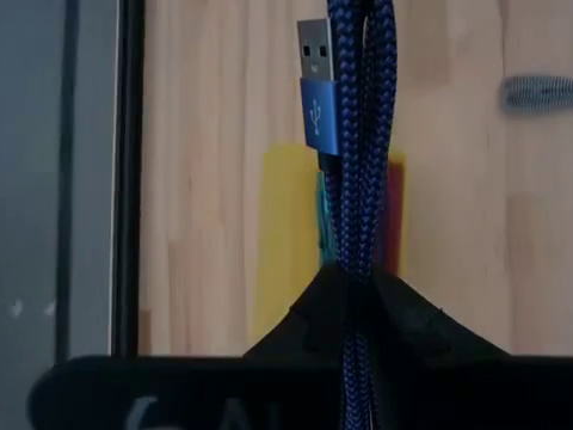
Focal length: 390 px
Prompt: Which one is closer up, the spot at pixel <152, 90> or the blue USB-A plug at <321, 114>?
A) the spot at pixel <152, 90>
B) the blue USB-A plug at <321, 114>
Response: B)

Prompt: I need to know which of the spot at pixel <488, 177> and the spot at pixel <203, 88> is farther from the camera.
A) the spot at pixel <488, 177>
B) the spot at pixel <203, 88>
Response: B)

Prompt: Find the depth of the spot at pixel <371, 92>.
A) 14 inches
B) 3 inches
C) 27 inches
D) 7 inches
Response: B)

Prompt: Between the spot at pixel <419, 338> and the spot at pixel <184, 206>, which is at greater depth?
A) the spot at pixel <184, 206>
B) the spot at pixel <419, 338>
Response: A)

